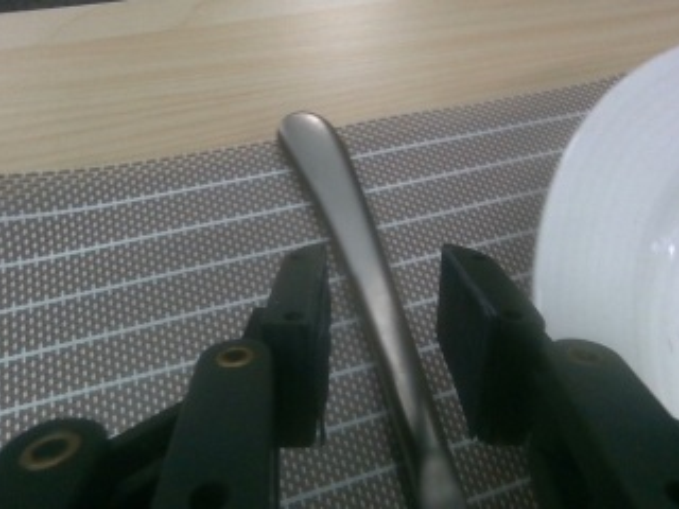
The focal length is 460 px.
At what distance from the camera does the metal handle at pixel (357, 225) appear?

The camera is 13.3cm from the metal handle at pixel (357, 225).

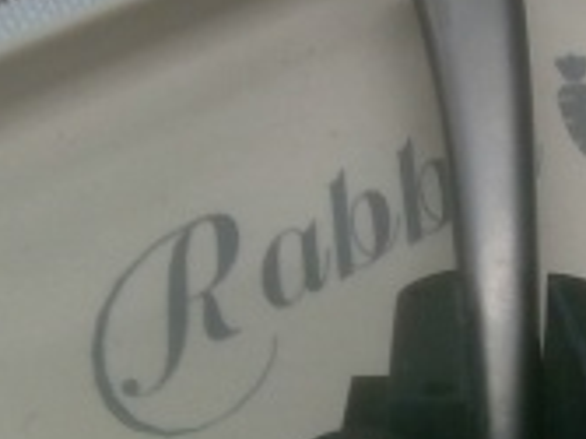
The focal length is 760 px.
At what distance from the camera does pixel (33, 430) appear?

The camera is 12.6cm from pixel (33, 430).

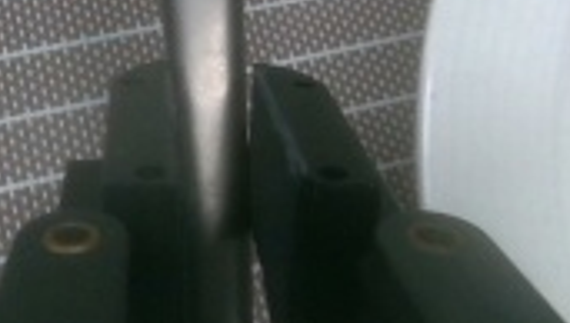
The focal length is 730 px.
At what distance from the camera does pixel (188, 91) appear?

The camera is 9.1cm from pixel (188, 91).

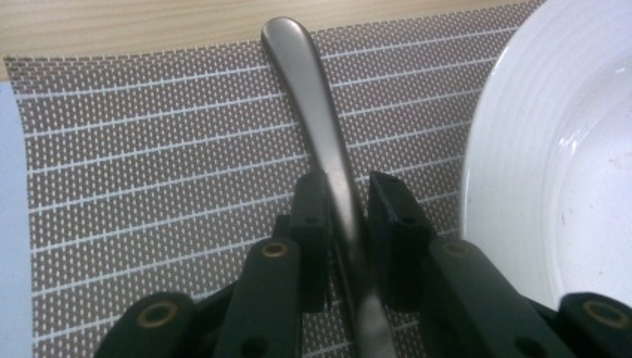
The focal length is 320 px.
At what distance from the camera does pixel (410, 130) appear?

The camera is 12.2cm from pixel (410, 130).

